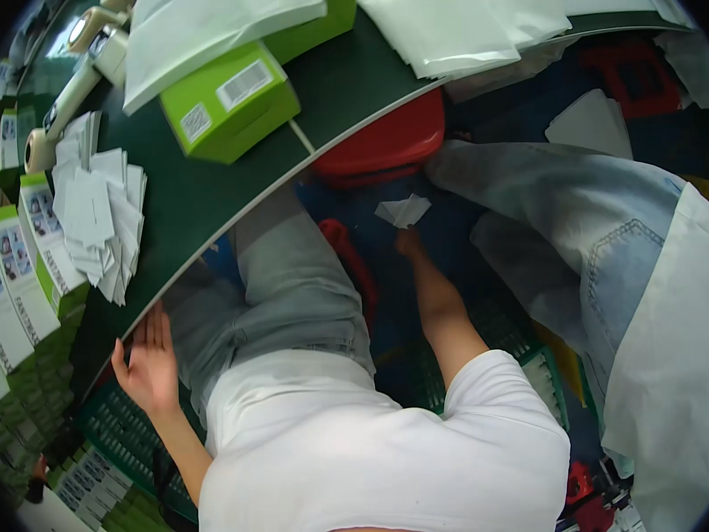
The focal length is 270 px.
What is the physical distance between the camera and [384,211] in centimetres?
89.7

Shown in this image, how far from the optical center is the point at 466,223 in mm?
883

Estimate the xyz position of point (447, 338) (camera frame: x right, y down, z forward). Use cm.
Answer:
(12.1, 9.5, 33.5)

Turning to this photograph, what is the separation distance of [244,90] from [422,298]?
420mm

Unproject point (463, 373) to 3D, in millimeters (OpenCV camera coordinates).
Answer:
(118, 116, 263)

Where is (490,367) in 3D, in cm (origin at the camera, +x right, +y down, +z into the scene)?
(14.0, 10.4, 24.4)

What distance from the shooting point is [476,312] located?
932 mm

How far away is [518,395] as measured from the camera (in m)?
0.190

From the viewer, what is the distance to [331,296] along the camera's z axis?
1.310ft

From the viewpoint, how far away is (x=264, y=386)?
0.939 feet

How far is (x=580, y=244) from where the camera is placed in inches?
8.95

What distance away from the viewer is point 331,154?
426mm

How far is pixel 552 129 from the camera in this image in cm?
72.0
